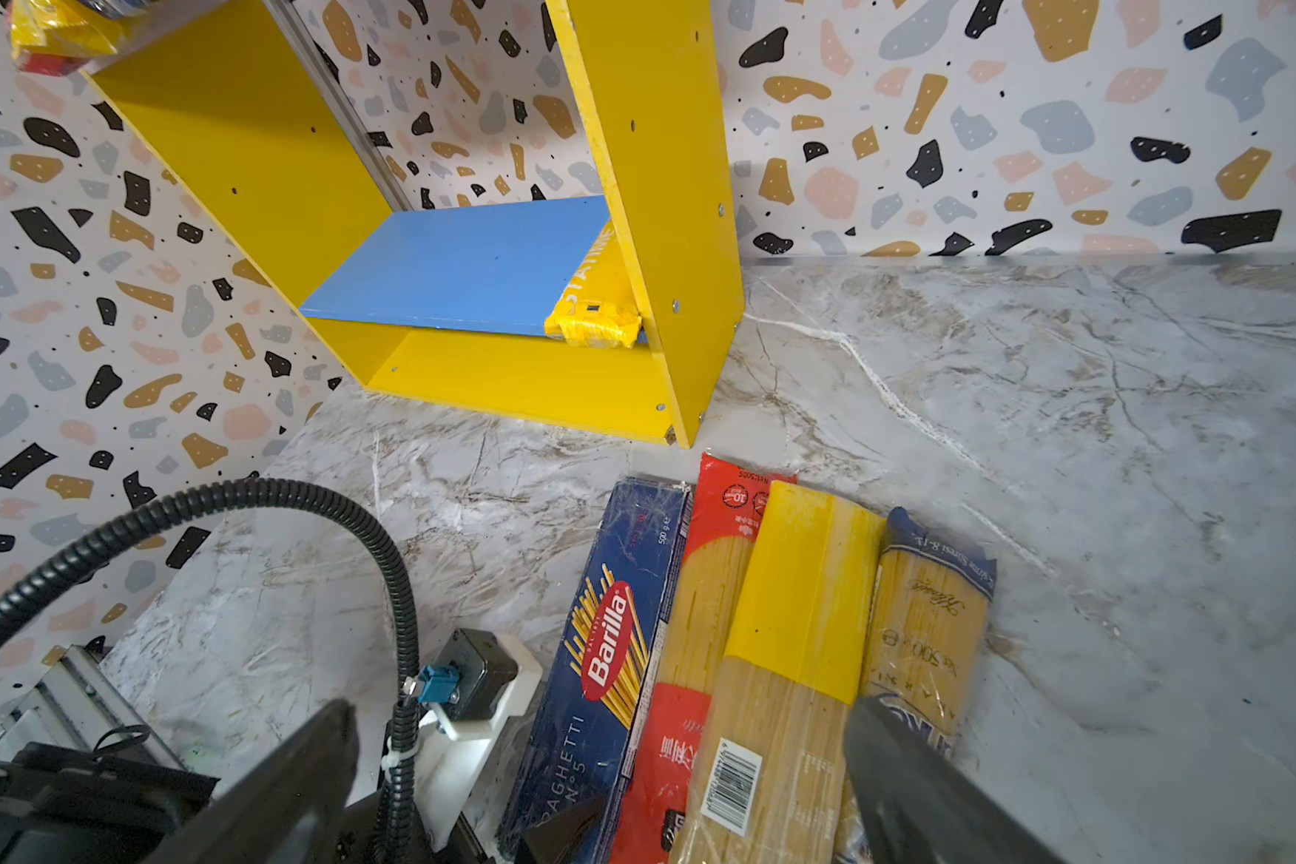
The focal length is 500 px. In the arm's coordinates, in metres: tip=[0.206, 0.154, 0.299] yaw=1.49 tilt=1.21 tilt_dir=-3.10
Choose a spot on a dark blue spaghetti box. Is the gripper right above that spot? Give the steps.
Dark blue spaghetti box: pixel (586, 731)
Spot straight below the gripper: (745, 840)
Offset right in the picture ≈ -0.097 m
Offset up in the picture ≈ 0.061 m
Picture right, in the arm's axes = (cos(yaw), sin(yaw)) = (cos(1.49), sin(1.49)) = (0.081, 0.997)
Picture up, in the arm's axes = (-sin(yaw), cos(yaw)) = (-0.997, 0.081)
Move = offset right * picture right + offset up * picture up = -0.097 * (0.081, 0.997) + 0.061 * (-0.997, 0.081) = (-0.069, -0.092) m
Target = tip + move = (0.206, 0.154) + (-0.069, -0.092) = (0.137, 0.062) m
Length of the move = sqrt((-0.069)^2 + (-0.092)^2) = 0.115 m
Lined up (within 0.02 m)? 0.115 >= 0.02, so no
